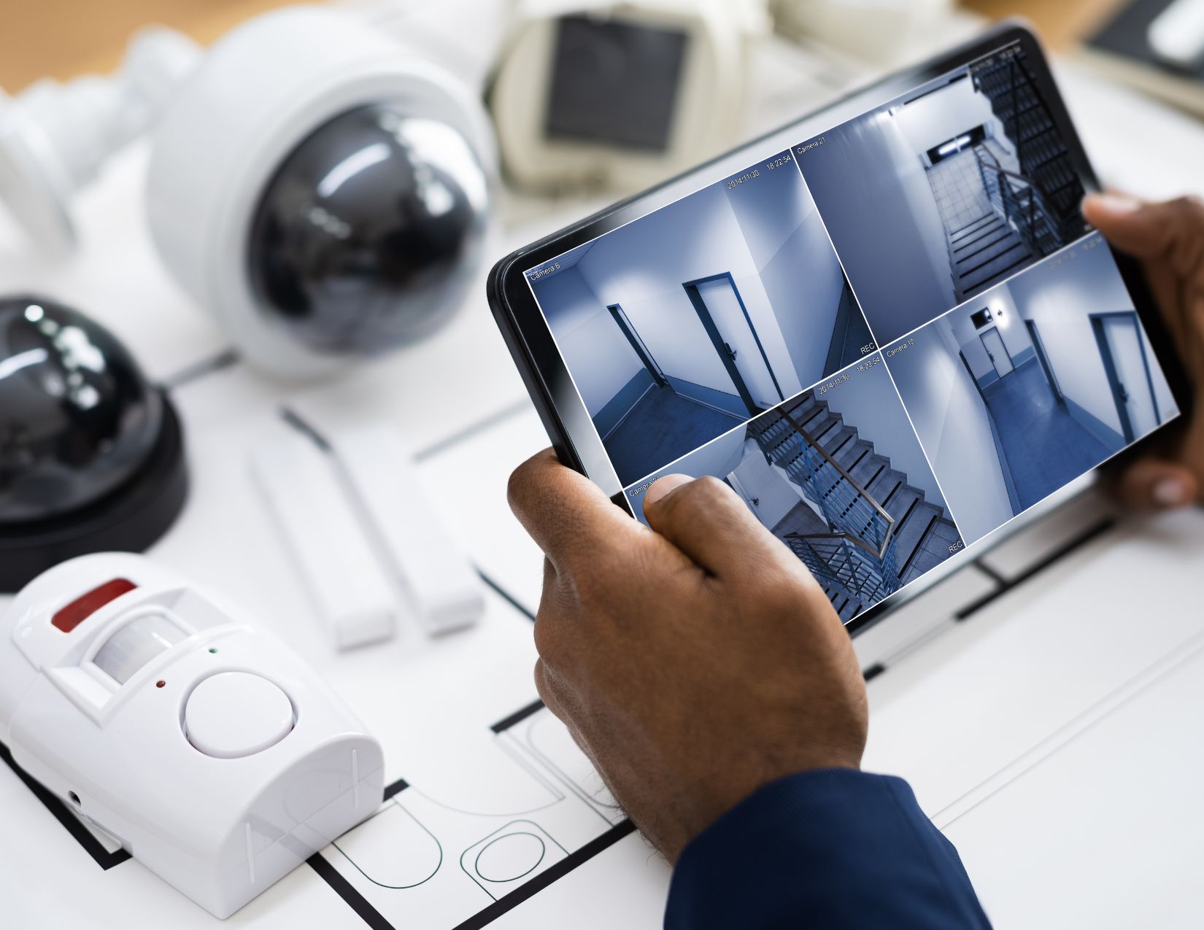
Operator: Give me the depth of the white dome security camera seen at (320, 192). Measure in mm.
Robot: 655 millimeters
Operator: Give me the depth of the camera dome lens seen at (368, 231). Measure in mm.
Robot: 656 millimeters
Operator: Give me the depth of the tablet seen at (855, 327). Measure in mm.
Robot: 562 millimeters
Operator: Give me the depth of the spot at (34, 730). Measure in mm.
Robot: 535 millimeters
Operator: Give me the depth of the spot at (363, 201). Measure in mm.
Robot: 655 millimeters
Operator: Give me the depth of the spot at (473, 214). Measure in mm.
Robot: 684 millimeters
